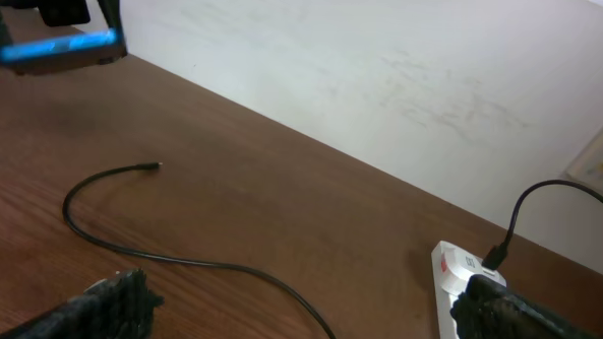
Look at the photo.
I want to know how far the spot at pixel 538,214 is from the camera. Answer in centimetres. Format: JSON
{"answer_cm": 58.9}
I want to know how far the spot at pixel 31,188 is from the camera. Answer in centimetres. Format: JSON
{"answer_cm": 30.6}
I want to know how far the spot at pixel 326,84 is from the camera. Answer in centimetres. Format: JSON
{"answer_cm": 59.3}
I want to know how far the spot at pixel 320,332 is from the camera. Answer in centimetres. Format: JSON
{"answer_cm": 28.8}
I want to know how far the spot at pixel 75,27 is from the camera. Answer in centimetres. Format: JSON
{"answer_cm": 67.3}
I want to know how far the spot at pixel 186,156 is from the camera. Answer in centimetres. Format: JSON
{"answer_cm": 43.8}
